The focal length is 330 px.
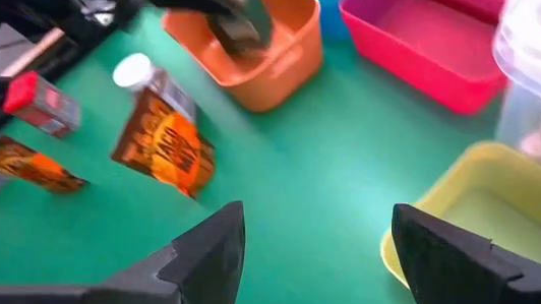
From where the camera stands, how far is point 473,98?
29.7 cm

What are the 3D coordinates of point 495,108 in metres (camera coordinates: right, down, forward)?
(0.228, -0.044, 0.319)

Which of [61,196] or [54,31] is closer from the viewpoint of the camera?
[61,196]

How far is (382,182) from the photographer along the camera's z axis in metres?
0.33

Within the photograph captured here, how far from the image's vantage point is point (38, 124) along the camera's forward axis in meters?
0.54

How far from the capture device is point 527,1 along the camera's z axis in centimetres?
16.7

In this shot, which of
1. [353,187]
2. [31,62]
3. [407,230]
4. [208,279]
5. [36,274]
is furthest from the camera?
[31,62]

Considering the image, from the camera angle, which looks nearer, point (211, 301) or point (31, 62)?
point (211, 301)

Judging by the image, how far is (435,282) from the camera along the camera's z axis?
3.13 inches

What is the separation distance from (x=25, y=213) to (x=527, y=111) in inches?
24.58

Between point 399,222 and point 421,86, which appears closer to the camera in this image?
point 399,222

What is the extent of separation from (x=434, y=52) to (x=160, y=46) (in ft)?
1.44

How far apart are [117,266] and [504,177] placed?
1.362ft

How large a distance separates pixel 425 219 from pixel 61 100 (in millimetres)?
613

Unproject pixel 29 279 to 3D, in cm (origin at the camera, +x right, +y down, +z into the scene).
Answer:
(-31.1, 16.5, 43.9)

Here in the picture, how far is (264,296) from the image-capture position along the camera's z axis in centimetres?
31.7

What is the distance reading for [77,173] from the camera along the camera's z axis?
50.5 centimetres

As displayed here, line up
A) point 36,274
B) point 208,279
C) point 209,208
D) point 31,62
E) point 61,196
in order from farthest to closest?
point 31,62 > point 61,196 > point 36,274 > point 209,208 > point 208,279

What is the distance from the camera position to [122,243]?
41.1 cm

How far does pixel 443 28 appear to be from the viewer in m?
0.39

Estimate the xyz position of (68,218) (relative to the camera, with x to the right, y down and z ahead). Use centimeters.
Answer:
(-27.8, 9.2, 46.7)

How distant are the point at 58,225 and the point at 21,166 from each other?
0.309 feet
